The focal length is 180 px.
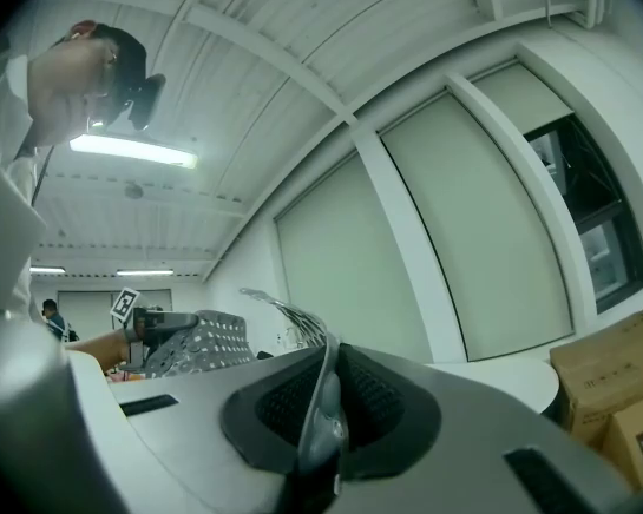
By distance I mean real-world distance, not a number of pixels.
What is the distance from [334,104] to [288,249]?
1.77 m

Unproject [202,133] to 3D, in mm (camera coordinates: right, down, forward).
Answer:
(-1231, -1234, 1438)

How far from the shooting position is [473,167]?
987 mm

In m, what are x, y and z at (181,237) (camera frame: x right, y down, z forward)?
(-2.704, -0.366, 2.998)

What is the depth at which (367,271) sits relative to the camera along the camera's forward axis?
159.4 centimetres

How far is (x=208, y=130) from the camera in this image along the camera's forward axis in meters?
1.43

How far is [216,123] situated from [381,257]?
6.725 ft

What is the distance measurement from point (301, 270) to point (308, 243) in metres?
0.35

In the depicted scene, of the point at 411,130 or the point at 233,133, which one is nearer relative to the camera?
the point at 411,130

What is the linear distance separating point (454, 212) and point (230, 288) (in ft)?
12.44

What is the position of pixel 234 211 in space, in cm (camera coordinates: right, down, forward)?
(-132.3, -67.9, 254.6)

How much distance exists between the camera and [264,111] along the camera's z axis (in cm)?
142.5

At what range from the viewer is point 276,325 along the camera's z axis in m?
2.25

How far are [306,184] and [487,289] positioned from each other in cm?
213.7

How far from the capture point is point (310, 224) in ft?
7.08

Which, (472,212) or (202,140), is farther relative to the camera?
(202,140)

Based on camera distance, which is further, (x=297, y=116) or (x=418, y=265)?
(x=297, y=116)

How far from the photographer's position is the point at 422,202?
4.154ft

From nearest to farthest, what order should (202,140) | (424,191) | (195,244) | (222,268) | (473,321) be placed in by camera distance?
(473,321)
(424,191)
(202,140)
(195,244)
(222,268)

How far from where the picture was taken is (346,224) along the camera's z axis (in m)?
1.80

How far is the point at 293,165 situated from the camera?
6.471 ft

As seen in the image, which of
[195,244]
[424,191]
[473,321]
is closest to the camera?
[473,321]

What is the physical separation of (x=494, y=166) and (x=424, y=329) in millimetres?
1362
